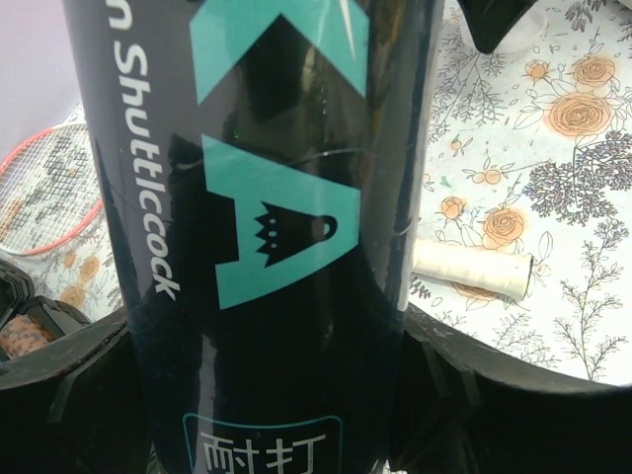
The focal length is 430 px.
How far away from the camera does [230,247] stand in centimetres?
6.5

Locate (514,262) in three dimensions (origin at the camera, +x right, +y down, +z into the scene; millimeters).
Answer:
(129, 17, 288)

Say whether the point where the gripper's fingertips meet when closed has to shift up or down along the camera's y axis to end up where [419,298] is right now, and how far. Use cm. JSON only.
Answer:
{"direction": "down", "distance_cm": 2.6}

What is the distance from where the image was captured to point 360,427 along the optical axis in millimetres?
90

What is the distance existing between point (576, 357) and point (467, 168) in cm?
15.7

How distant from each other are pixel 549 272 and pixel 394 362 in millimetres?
251

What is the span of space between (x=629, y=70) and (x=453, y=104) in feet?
0.409

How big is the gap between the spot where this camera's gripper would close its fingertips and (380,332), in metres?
0.070

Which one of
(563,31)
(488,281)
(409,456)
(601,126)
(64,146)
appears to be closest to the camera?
(409,456)

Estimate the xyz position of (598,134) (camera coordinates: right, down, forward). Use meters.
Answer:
(0.208, -0.075, 0.329)

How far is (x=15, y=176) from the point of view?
1.855 ft

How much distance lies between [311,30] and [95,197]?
1.699ft

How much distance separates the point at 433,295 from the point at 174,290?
0.906 feet

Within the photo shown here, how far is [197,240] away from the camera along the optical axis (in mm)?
65

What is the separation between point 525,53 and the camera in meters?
0.376

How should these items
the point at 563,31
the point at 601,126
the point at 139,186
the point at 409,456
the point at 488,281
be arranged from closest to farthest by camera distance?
the point at 139,186 → the point at 409,456 → the point at 488,281 → the point at 601,126 → the point at 563,31

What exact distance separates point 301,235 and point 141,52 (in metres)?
0.034

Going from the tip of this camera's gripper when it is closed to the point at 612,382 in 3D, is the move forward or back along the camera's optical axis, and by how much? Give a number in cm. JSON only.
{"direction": "forward", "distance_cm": 12.8}

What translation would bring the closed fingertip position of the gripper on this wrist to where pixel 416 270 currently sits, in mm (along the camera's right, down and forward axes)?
(87, 4, 171)

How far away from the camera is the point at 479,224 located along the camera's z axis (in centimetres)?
33.2

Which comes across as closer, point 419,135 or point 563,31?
point 419,135

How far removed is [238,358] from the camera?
7.3 cm

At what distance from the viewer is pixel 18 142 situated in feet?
1.888

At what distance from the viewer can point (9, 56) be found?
52.5 centimetres

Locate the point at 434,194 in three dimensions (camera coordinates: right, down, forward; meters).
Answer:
(0.095, -0.035, 0.353)

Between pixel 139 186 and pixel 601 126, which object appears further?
pixel 601 126

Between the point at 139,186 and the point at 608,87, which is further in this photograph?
the point at 608,87
